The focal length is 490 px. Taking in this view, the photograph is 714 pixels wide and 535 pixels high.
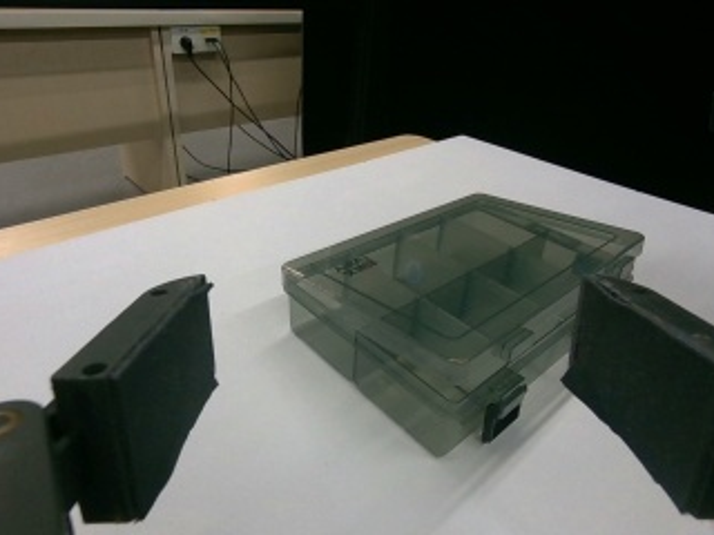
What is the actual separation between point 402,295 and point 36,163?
252.9cm

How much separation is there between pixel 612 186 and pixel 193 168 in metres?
1.985

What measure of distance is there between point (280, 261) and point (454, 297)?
145 mm

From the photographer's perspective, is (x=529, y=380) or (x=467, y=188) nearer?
(x=529, y=380)

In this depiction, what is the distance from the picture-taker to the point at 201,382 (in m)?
0.092

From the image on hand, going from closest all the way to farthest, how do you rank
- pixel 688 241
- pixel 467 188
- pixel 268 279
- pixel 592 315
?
1. pixel 592 315
2. pixel 268 279
3. pixel 688 241
4. pixel 467 188

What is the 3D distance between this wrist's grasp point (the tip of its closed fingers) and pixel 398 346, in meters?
0.134

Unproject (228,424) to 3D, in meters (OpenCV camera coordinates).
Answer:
(-0.065, 0.080, 0.244)

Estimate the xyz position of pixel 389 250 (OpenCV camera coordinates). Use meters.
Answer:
(0.023, -0.012, 0.345)

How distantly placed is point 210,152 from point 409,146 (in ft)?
5.773

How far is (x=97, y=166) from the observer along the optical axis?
2.270 metres

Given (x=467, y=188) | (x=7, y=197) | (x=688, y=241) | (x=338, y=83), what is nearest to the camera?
(x=688, y=241)

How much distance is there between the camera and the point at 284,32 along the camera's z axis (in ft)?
5.553

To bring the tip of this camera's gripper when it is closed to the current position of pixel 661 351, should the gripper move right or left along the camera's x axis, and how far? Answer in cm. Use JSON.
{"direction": "right", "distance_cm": 3.9}

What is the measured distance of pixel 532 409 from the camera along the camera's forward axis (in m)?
0.266

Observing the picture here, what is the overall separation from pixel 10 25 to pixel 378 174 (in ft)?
4.246

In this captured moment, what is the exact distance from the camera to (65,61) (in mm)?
1392

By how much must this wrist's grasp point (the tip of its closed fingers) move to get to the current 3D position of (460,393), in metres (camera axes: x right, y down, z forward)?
(0.039, 0.051, 0.111)

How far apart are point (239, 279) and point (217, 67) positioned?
1493 mm

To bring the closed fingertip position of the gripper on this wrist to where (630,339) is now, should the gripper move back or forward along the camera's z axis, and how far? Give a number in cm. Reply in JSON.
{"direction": "back", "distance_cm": 3.1}

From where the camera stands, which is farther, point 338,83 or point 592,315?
point 338,83

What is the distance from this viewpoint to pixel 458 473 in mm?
229

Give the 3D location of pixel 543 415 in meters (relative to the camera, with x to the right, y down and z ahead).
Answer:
(0.101, 0.081, 0.262)

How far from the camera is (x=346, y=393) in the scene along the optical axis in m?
0.268

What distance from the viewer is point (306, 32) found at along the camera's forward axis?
144.8 cm

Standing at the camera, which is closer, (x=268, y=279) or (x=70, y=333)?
(x=70, y=333)

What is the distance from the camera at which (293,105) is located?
185.4 cm
